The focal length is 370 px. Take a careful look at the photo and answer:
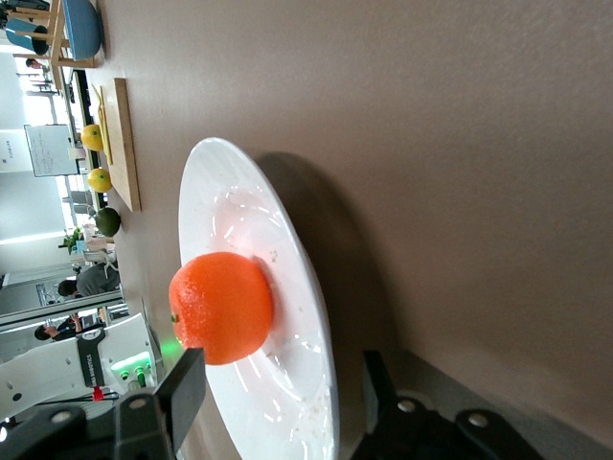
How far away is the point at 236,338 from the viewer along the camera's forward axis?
0.225 metres

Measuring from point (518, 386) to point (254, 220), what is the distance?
174 mm

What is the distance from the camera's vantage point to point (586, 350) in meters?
0.097

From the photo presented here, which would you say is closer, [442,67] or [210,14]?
[442,67]

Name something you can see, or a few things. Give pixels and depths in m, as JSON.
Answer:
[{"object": "plate", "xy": [287, 383], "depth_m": 0.247}, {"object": "orange", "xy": [222, 308], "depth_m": 0.220}]

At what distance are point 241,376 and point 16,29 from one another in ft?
3.719

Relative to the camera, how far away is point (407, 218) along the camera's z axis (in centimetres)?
14.3

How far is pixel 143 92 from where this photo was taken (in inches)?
20.44

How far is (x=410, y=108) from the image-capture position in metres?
0.133

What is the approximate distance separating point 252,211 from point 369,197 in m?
0.102

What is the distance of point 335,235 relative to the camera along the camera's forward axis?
0.184 metres

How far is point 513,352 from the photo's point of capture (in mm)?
115

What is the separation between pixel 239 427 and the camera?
0.904 ft

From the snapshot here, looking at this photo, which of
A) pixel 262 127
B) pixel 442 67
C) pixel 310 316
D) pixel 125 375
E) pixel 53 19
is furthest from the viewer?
pixel 53 19

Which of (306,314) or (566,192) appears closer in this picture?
(566,192)

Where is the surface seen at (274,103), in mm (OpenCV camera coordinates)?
(-20, -74, 215)

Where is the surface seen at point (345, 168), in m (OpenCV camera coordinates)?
(0.017, -0.029, 0.169)
